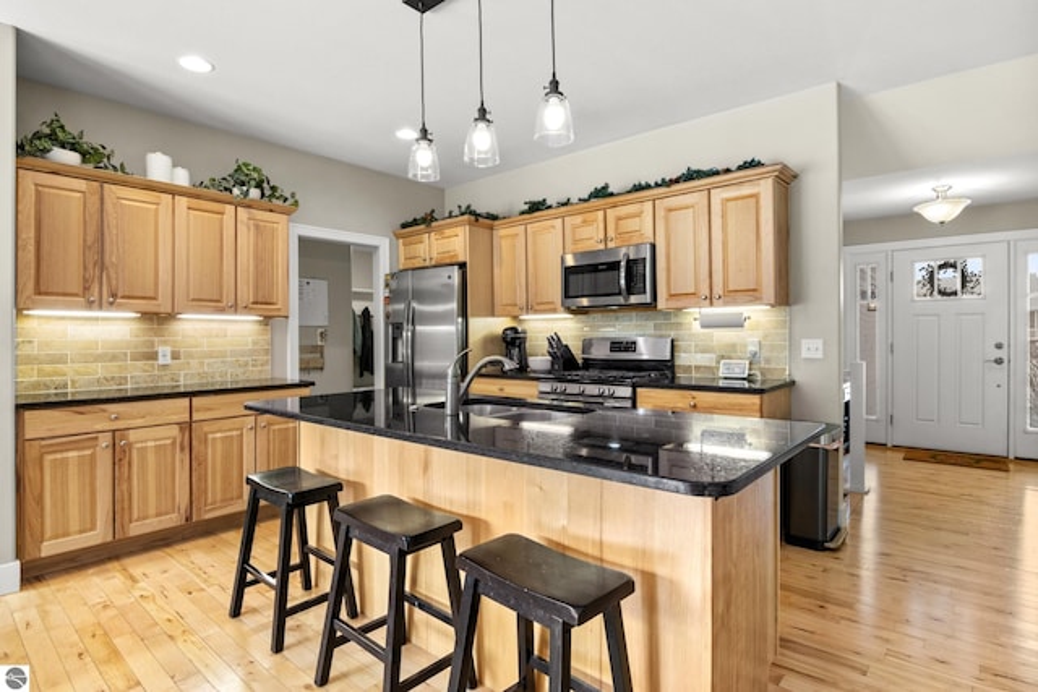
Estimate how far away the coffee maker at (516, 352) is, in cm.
497.3
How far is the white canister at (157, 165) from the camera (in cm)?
356.1
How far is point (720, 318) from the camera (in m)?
3.93
